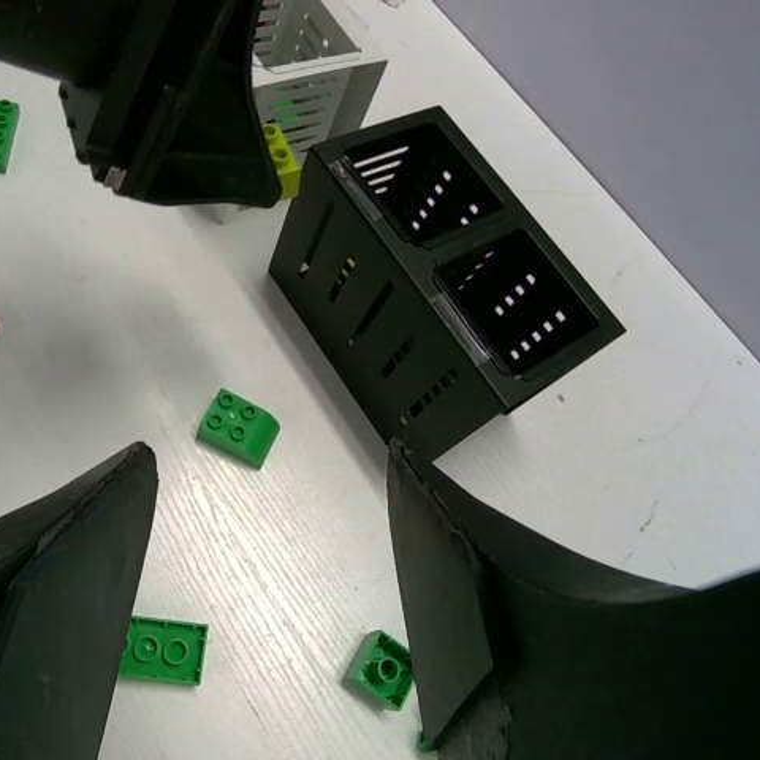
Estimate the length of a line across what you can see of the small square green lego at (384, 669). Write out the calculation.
Actual size: about 3.5 cm
Edge pixels: (368, 698), (400, 643)
Size in the image = sqrt((400 - 368)^2 + (698 - 643)^2) = 64 px
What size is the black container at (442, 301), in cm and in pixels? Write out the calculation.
Actual size: about 18.7 cm
Edge pixels: (333, 139), (518, 404)
Size in the image = sqrt((518 - 333)^2 + (404 - 139)^2) = 323 px
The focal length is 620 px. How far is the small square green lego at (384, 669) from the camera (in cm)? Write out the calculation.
Depth = focal length * actual size / size in the image = 620 * 3.5 / 64 = 33.9 cm
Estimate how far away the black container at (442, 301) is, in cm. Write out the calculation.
Depth = focal length * actual size / size in the image = 620 * 18.7 / 323 = 35.9 cm
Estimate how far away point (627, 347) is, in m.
0.53
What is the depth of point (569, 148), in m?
0.63
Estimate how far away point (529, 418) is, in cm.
47.8
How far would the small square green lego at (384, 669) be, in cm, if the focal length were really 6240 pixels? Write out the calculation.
Depth = focal length * actual size / size in the image = 6240 * 3.5 / 64 = 341.2 cm
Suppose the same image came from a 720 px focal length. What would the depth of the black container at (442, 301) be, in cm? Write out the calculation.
Depth = focal length * actual size / size in the image = 720 * 18.7 / 323 = 41.7 cm
